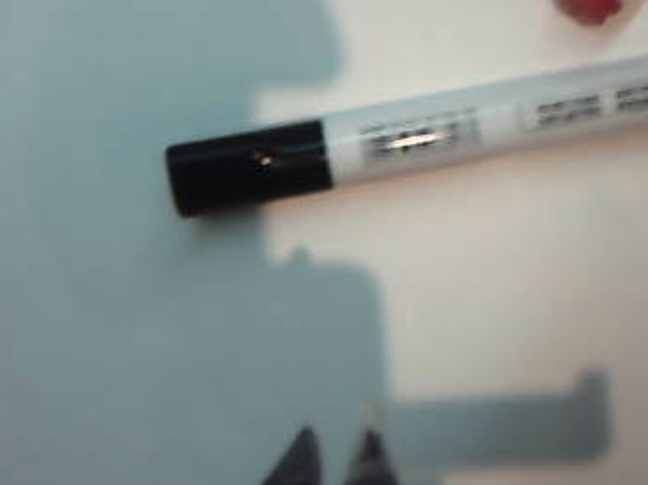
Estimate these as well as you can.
Prompt: How far forward along the gripper's pointing direction does the black cap at (243,169) sit relative to the gripper's fingertips?
Response: In the gripper's forward direction, the gap from the tips to the black cap at (243,169) measures 3.1 inches.

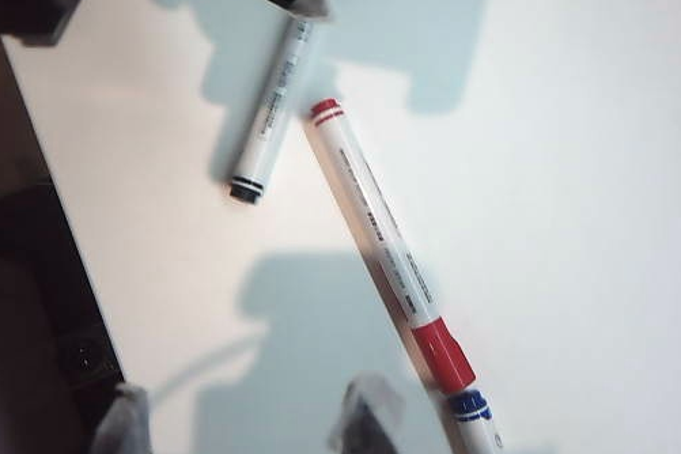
Prompt: How far forward along the gripper's pointing direction does the marker at (354,185) sit relative to the gripper's fingertips?
Response: In the gripper's forward direction, the gap from the tips to the marker at (354,185) measures 6.9 inches.

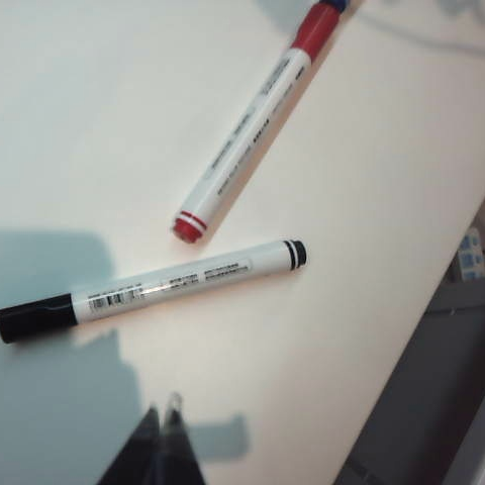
Prompt: How far forward along the gripper's pointing direction does the marker at (201,206) sit relative to the gripper's fingertips?
Response: In the gripper's forward direction, the gap from the tips to the marker at (201,206) measures 5.2 inches.

